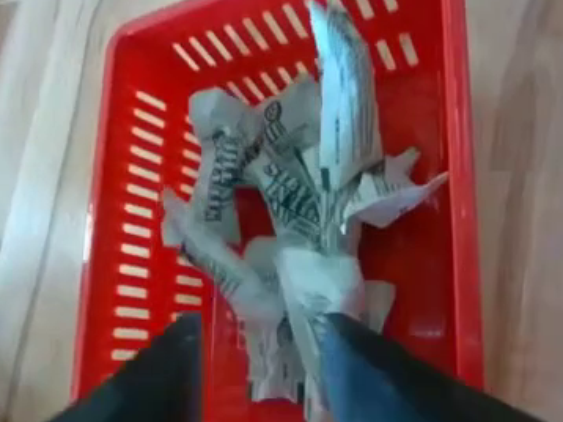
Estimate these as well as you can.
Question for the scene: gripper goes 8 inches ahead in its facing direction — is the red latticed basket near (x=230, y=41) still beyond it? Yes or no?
no
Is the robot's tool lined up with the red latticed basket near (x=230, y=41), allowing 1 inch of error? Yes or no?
no
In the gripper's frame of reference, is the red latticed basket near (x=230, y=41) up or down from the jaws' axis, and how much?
up 2.4 inches
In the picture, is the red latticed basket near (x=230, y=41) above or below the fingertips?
above
